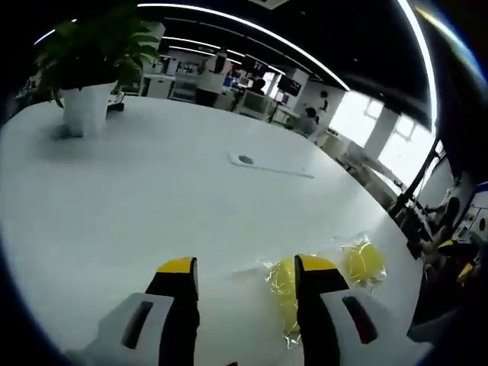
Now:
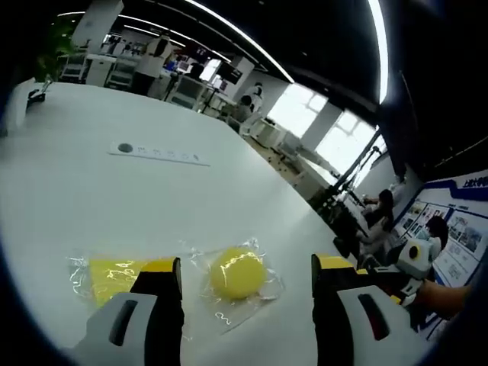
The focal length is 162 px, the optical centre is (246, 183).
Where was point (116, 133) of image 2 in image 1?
[227, 145]
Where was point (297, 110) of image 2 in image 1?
[357, 118]
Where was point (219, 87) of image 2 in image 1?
[281, 100]
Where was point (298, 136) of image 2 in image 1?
[361, 145]
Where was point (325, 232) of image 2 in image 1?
[400, 236]
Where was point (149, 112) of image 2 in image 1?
[243, 126]
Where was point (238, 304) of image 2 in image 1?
[361, 286]
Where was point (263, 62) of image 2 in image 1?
[317, 72]
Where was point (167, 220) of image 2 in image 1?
[306, 222]
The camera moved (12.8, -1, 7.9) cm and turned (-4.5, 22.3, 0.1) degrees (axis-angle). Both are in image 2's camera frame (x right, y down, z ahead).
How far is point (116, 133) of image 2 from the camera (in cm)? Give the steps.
In image 1: (227, 145)
Lens distortion: too large to triangulate
Depth by eye ≈ 31.4 cm
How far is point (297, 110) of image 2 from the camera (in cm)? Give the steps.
In image 1: (357, 118)
Lens distortion: too large to triangulate
Depth by eye ≈ 488.0 cm
